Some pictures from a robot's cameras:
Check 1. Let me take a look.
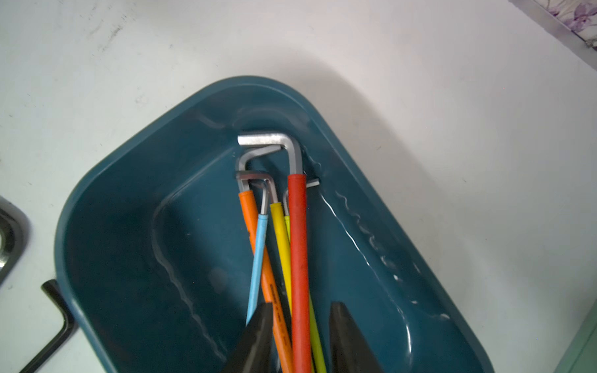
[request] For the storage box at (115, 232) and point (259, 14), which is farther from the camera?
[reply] point (259, 14)
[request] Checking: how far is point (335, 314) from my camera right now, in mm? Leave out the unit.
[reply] 86
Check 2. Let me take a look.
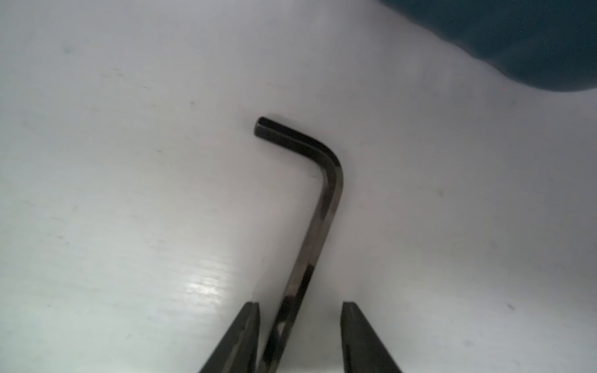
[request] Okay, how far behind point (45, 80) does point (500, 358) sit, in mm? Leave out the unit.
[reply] 22
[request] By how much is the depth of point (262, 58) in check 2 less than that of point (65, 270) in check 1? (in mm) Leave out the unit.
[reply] 22
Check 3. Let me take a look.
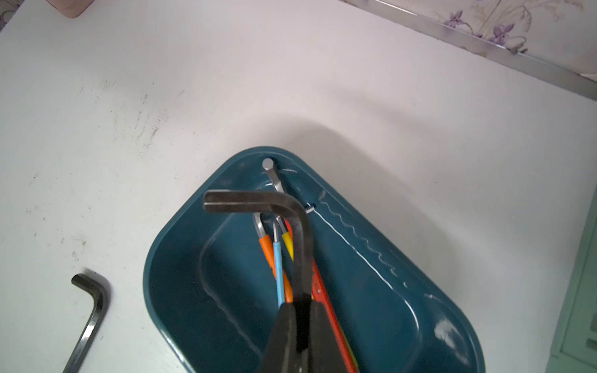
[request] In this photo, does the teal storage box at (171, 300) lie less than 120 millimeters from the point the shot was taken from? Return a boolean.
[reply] False
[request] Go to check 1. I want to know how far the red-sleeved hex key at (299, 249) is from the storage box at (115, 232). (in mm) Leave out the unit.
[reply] 121
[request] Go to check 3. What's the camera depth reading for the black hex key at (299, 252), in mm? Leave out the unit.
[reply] 86
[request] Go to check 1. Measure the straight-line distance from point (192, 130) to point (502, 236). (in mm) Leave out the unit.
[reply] 263
